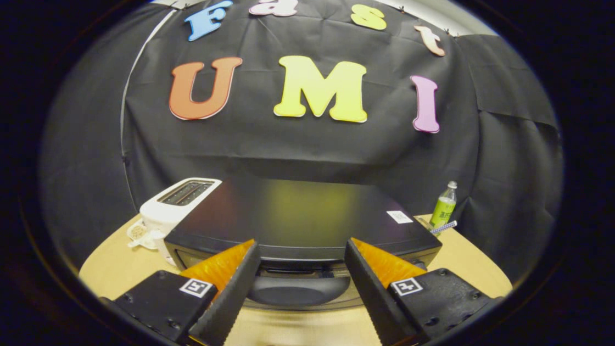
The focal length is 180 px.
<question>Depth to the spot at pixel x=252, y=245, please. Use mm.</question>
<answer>About 131 millimeters</answer>
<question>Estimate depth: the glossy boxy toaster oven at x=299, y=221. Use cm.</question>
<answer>About 21.0 centimeters</answer>
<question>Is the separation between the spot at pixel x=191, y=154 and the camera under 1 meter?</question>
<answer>Yes</answer>
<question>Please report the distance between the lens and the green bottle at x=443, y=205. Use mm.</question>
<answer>About 382 millimeters</answer>
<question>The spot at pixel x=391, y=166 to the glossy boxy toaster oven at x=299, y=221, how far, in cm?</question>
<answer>About 54.1 centimeters</answer>
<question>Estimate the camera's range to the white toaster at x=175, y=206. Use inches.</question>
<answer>About 9.9 inches</answer>
